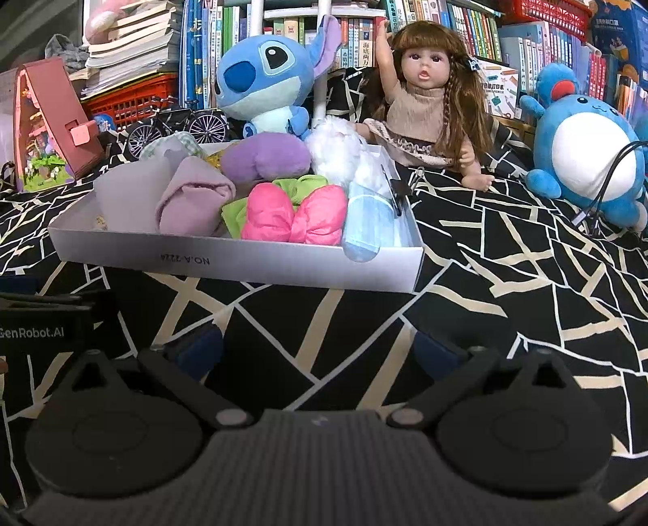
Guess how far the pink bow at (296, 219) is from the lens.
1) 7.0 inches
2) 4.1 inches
1
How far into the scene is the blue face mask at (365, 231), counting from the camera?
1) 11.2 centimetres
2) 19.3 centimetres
2
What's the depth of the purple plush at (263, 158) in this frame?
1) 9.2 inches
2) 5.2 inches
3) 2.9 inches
1
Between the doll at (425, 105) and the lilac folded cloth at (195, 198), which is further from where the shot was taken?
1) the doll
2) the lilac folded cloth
1
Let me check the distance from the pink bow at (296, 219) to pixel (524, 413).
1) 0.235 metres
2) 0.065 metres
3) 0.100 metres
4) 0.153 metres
4
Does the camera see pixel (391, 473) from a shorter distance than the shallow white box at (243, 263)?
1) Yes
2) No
1
